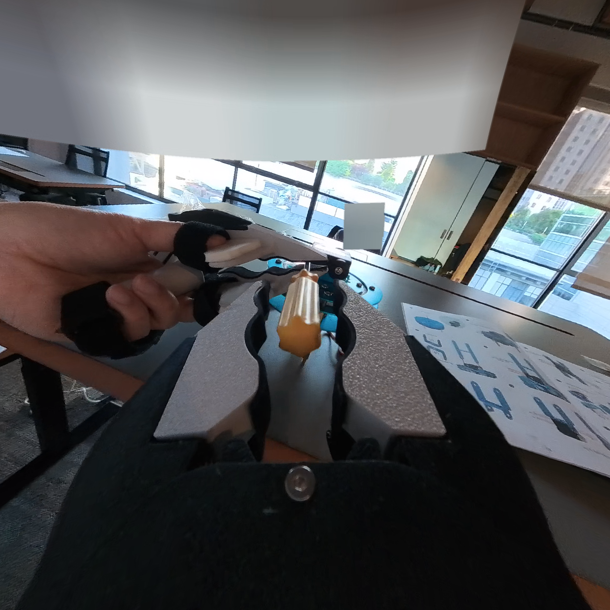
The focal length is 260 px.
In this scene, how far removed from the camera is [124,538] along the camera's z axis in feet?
0.142

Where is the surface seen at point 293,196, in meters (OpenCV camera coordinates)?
(-0.172, -1.564, 3.701)

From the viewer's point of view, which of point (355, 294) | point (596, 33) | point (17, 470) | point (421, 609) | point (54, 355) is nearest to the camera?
point (421, 609)

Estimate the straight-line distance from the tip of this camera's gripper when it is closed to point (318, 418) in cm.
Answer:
11.0

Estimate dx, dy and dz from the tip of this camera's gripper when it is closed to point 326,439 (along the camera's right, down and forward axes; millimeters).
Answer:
(17, 109, 29)

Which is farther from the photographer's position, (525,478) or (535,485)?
(535,485)

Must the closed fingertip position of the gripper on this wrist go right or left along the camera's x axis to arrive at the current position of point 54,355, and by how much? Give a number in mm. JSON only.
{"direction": "left", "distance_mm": 188}

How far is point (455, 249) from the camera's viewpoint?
289.5 cm

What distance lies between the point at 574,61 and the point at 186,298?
372.5 cm

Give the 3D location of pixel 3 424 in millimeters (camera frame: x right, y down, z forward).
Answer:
(-1334, 530, 1130)

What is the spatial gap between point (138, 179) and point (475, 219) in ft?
16.065

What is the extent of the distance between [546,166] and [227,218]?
3.970 m

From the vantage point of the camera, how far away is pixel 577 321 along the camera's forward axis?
11.328 ft

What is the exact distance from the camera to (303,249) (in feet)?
0.615

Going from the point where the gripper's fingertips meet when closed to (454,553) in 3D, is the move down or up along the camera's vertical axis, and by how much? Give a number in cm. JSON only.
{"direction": "down", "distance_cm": 5.4}

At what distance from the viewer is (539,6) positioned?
227.2 cm

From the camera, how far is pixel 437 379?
76 mm

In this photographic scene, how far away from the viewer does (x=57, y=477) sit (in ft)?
3.387

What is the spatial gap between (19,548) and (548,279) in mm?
4949

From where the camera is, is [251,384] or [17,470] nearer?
[251,384]

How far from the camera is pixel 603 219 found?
2947 millimetres

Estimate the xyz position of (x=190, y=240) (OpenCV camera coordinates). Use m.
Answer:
(-0.077, -0.043, 0.171)

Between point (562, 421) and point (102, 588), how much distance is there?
1.223 ft

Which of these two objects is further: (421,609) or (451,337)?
(451,337)

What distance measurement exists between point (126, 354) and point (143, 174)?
5140 millimetres

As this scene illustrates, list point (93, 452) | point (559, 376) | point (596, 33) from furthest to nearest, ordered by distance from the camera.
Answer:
1. point (596, 33)
2. point (559, 376)
3. point (93, 452)

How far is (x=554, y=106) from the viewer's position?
247.1 cm
